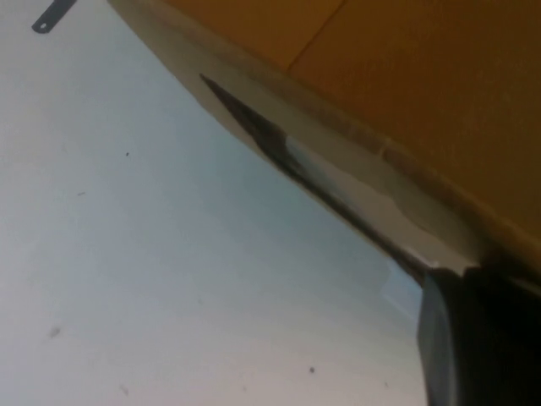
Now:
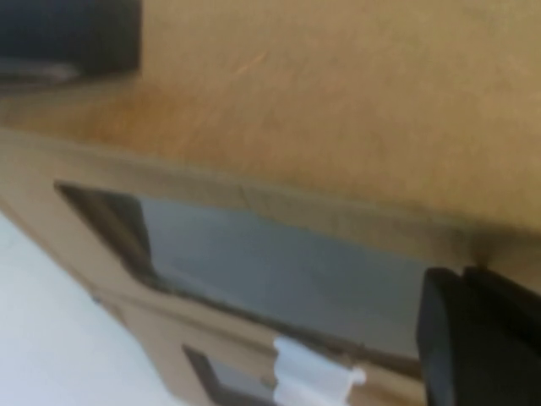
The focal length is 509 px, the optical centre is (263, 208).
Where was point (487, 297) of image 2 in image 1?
on the gripper
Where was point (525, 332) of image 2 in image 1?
on the gripper
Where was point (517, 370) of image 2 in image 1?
on the gripper
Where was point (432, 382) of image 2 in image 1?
on the gripper
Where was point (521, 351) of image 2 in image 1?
on the gripper
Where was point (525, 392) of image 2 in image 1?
on the gripper
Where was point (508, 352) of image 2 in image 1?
on the gripper
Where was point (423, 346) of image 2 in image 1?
on the gripper
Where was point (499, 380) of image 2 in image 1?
on the gripper
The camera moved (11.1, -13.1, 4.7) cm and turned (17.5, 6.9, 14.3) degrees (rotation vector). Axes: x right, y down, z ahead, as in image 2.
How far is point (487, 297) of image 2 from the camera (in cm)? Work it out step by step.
In image 1: it moves with the camera, so can't triangulate
Depth ≈ 9.8 cm
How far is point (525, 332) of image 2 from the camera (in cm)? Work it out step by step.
In image 1: it moves with the camera, so can't triangulate
Depth ≈ 8.8 cm
